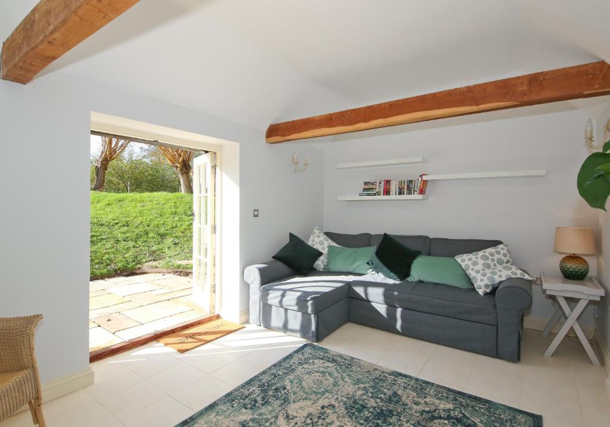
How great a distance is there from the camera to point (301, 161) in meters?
4.67

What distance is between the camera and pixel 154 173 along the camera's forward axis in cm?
727

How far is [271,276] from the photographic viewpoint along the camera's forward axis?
3654 millimetres

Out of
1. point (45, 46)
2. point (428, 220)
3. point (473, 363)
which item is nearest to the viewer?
point (45, 46)

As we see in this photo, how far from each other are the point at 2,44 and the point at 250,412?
277cm

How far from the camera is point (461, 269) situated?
3324 mm

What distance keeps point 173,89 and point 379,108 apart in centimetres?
193

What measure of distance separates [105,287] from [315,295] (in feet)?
13.0

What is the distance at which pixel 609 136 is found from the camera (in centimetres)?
277

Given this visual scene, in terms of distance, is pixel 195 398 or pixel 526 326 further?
pixel 526 326

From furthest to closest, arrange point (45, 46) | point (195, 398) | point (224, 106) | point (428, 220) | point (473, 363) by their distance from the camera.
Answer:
1. point (428, 220)
2. point (224, 106)
3. point (473, 363)
4. point (195, 398)
5. point (45, 46)

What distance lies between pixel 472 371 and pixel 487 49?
8.72 ft

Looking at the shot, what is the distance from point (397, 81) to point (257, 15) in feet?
5.33

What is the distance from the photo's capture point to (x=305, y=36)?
2.61 meters

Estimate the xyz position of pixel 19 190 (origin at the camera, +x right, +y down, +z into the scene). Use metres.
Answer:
(-1.86, -0.15, 2.08)

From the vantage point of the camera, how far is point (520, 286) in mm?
2721

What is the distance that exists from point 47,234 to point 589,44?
3.88 m

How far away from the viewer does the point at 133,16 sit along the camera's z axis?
2.17 metres

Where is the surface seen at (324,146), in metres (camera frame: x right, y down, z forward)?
(0.32, -1.07, 5.07)

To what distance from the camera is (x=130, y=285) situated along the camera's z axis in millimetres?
5348

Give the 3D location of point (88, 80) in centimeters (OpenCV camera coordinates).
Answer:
(-164, -100, 242)

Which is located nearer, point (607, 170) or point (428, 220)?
point (607, 170)

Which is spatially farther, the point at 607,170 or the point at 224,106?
the point at 224,106
